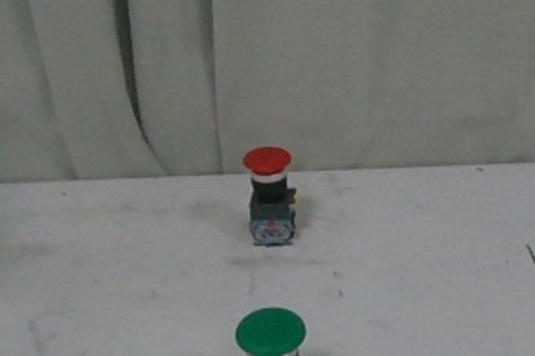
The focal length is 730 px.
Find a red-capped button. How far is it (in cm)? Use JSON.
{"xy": [261, 160], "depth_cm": 57.6}
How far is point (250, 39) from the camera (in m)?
0.619
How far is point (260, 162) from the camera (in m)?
0.574
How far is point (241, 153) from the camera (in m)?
0.697
